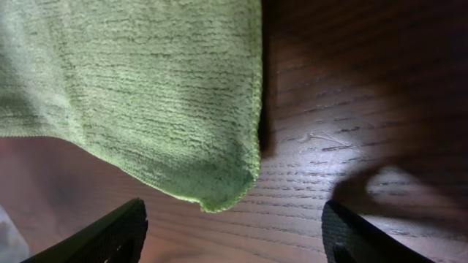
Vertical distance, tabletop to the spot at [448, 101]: 0.000 m
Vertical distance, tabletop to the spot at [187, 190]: 0.015 m
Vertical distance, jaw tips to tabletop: 0.025 m
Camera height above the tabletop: 0.084 m
